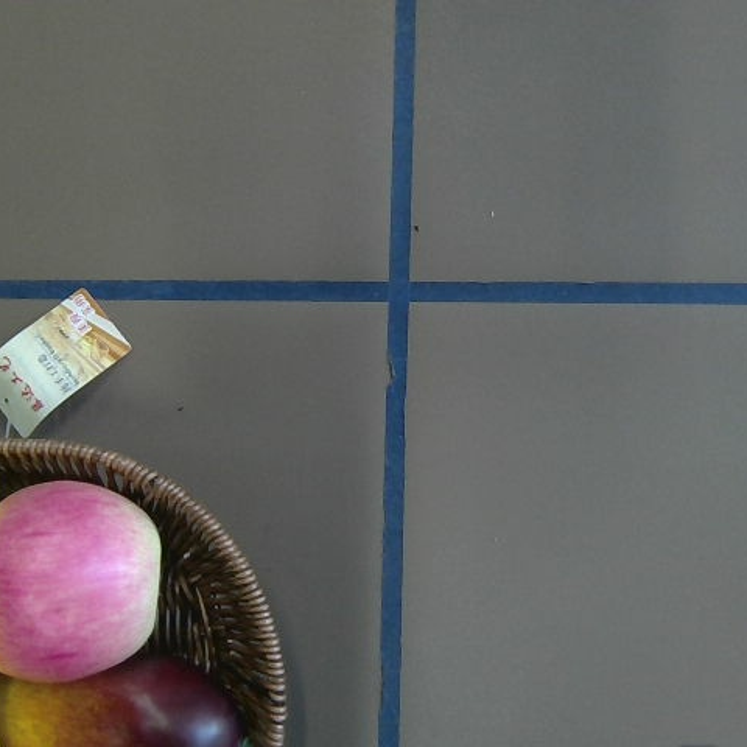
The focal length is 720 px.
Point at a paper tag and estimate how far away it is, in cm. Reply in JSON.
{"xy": [53, 360], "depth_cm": 36.5}
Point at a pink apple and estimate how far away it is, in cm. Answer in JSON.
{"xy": [66, 578], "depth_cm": 28.2}
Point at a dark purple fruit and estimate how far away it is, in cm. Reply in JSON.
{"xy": [151, 707], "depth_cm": 30.7}
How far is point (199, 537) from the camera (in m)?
0.329
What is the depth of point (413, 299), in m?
0.356
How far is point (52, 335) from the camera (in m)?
0.367
